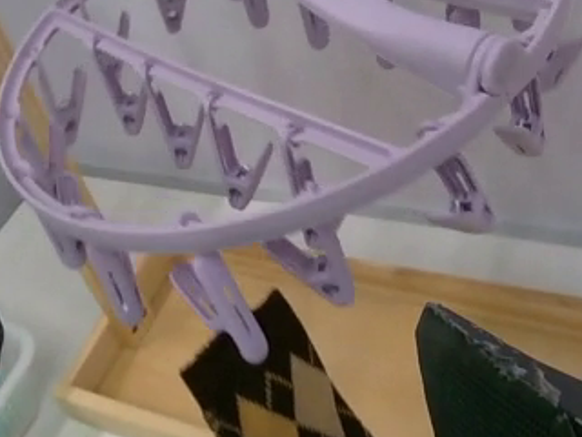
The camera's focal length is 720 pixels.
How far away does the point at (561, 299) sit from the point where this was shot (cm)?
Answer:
Approx. 66.3 cm
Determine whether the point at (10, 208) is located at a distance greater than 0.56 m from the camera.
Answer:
Yes
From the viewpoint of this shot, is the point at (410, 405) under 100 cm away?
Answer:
Yes
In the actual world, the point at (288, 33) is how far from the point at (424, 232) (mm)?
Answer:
Approx. 268 mm
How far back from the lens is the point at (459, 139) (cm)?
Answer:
Approx. 32.0 cm
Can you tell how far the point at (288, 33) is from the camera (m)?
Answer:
Approx. 0.731 m
